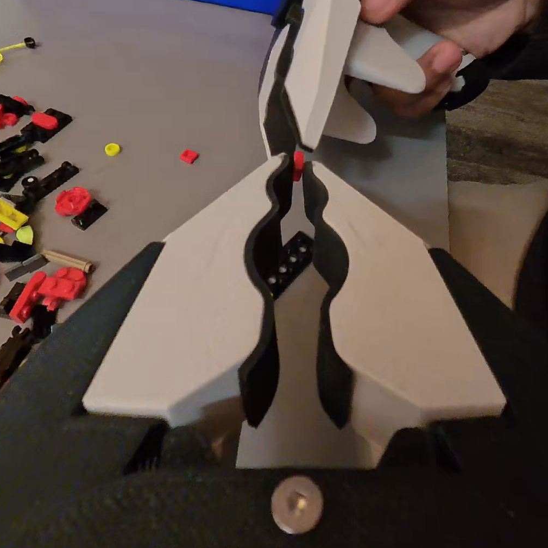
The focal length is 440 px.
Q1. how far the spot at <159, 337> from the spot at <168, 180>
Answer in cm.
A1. My estimate is 18.4 cm.

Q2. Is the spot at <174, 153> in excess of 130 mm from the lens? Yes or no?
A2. yes

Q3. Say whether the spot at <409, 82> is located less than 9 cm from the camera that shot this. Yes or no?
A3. no

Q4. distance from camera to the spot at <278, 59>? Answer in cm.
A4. 18.9 cm.

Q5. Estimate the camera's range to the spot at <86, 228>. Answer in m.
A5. It's roughly 0.228 m from the lens.

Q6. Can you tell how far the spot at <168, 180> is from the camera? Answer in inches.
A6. The depth is 9.7 in.

